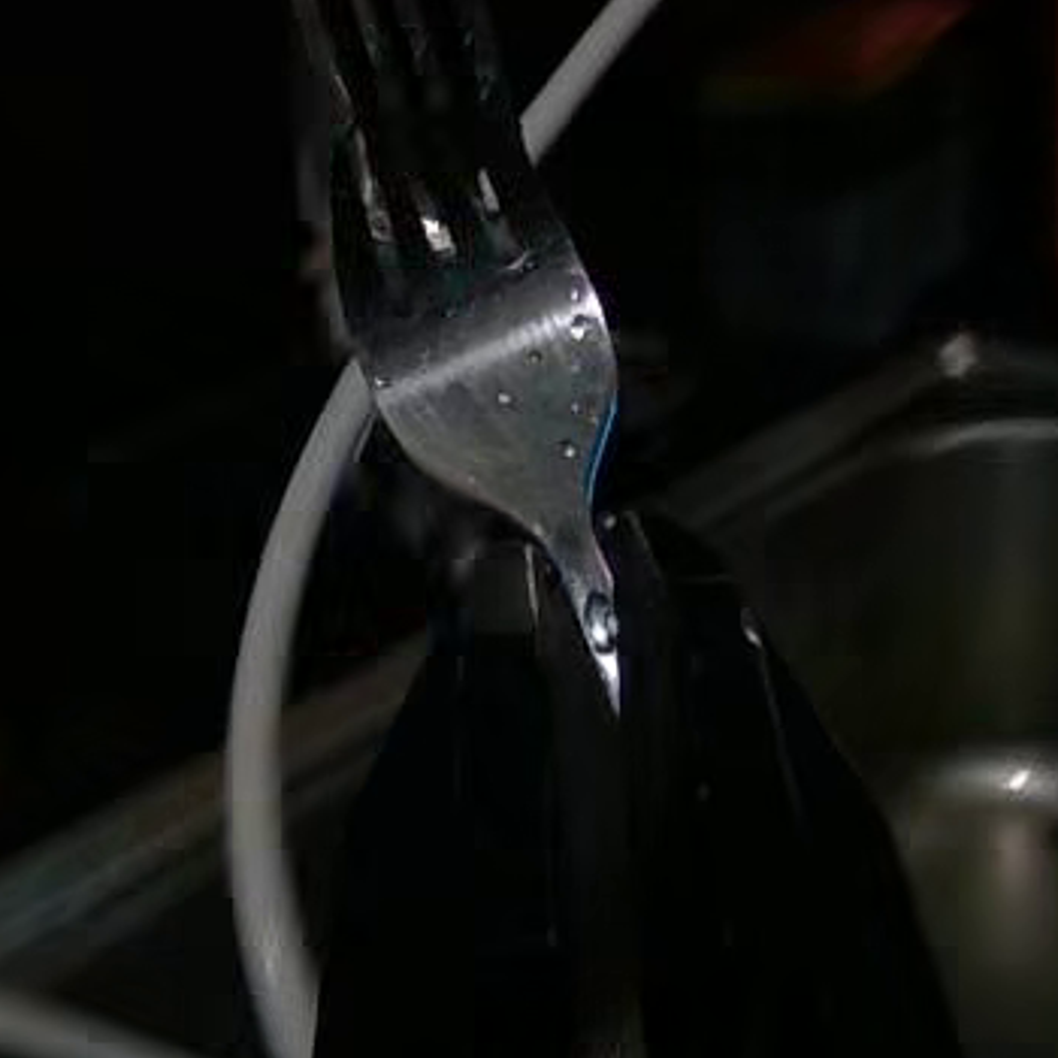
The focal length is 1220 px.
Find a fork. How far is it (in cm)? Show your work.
Position in the image: (479, 324)
Edges: (357, 345), (581, 263)
Apparent size = √((581 − 357)² + (345 − 263)²) = 239 px
Real size ≈ 2.3 cm
Distance = focal length × real size ÷ apparent size = 1220 × 2.3 ÷ 239 = 11.7 cm
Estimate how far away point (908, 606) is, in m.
0.533
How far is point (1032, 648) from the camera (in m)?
0.533
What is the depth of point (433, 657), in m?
0.086
